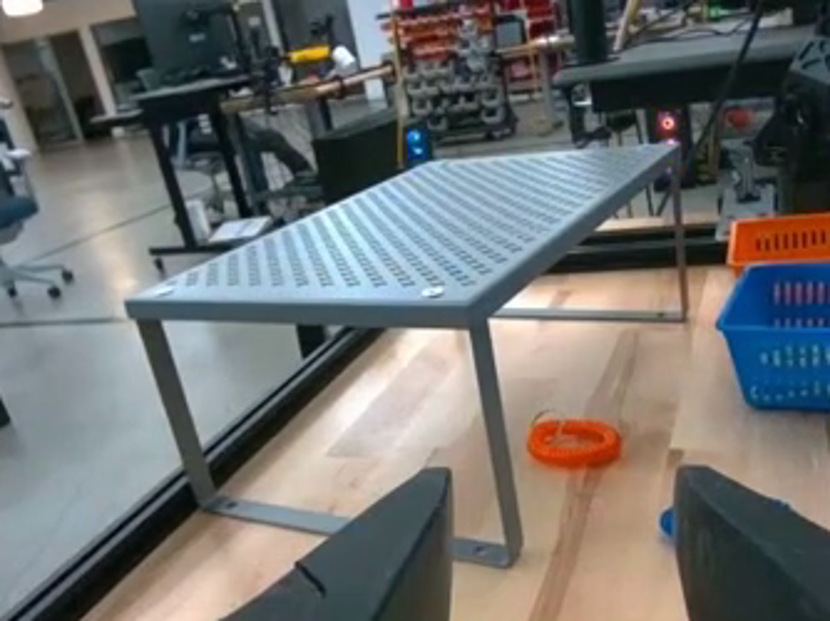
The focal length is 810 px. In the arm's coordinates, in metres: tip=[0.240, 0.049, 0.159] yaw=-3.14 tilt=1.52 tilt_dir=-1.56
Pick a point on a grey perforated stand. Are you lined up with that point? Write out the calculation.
Grey perforated stand: at (413, 259)
Spot straight below the gripper: below the image
Error right in the image ≈ -0.062 m
Error up in the image ≈ 0.302 m
Image right, in the arm's axes = (cos(yaw), sin(yaw)) = (cos(-3.14), sin(-3.14)) = (-1.000, -0.002)
Image up, in the arm's axes = (-sin(yaw), cos(yaw)) = (0.002, -1.000)
Move = error right × image right + error up × image up = -0.062 × (-1.000, -0.002) + 0.302 × (0.002, -1.000) = (0.063, -0.302) m
Target = tip + move = (0.240, 0.049) + (0.063, -0.302) = (0.303, -0.253) m
Length of the move = √(0.063² + (-0.302)²) = 0.309 m
Lined up (within 0.02 m)? 0.309 ≥ 0.02, so no
